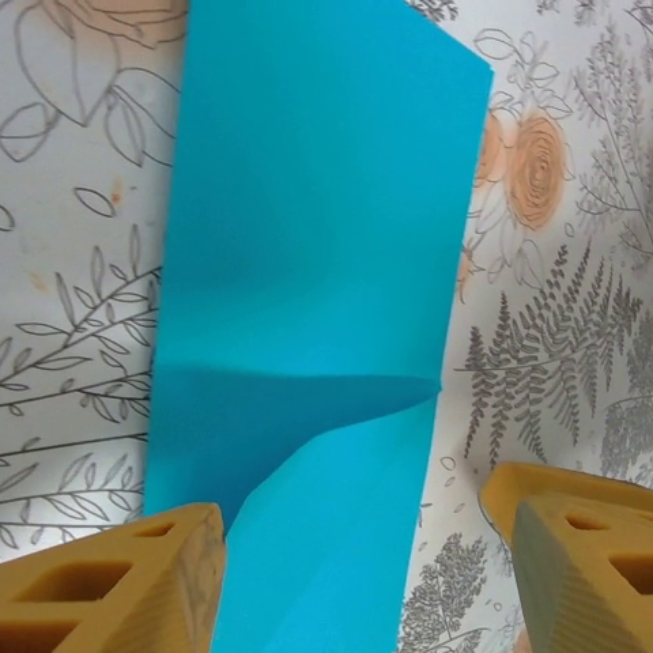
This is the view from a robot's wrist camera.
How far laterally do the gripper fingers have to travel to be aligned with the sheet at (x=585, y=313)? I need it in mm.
right 100 mm
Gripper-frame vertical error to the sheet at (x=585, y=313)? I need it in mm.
down 26 mm
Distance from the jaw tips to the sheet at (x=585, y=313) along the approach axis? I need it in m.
0.152 m
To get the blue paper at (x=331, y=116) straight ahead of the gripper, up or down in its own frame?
up
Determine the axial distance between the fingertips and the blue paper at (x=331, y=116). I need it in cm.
6.5 cm
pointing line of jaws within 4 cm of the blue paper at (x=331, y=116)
no
